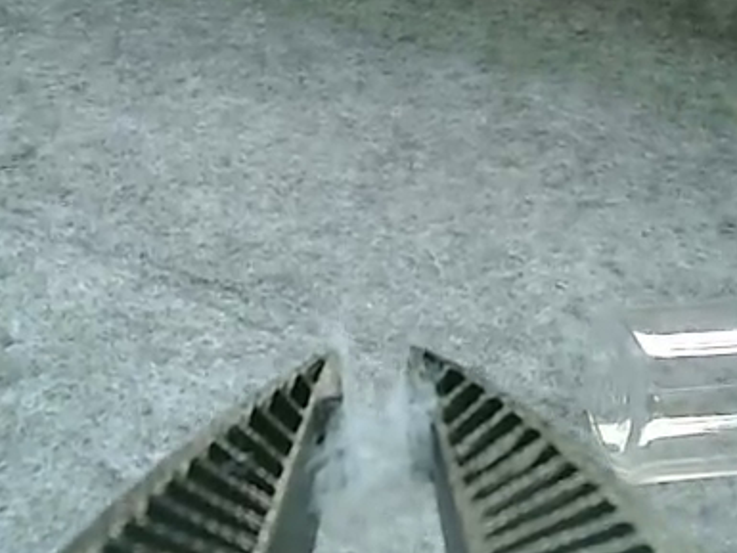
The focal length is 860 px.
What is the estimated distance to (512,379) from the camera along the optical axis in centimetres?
23.4

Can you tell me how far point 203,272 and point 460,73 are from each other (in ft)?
0.424

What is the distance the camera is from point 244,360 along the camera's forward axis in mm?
235

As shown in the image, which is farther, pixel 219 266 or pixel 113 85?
pixel 113 85

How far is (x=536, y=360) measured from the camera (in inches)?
9.37

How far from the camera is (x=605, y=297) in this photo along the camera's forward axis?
253 mm

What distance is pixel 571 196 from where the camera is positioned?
0.918 feet

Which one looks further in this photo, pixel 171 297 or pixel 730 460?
pixel 171 297

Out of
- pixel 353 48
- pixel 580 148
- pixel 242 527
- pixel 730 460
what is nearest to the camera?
pixel 242 527

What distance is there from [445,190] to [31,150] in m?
0.136

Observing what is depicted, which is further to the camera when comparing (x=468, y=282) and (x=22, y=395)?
(x=468, y=282)

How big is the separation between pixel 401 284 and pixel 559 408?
0.058 meters

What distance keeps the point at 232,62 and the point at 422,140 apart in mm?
81

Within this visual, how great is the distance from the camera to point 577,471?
10.0cm

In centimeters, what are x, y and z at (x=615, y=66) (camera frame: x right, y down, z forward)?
(9.5, -8.1, 32.7)

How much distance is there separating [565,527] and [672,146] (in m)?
0.233

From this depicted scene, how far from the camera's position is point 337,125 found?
0.299 metres

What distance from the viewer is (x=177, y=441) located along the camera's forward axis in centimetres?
22.0

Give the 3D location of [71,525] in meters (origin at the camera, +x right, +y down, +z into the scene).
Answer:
(-0.068, 0.057, 0.205)

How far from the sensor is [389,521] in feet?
0.680

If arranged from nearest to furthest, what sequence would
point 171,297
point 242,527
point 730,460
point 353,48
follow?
point 242,527 < point 730,460 < point 171,297 < point 353,48

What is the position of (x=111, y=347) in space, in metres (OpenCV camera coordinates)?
(-0.069, 0.019, 0.237)

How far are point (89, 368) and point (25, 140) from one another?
9.7cm
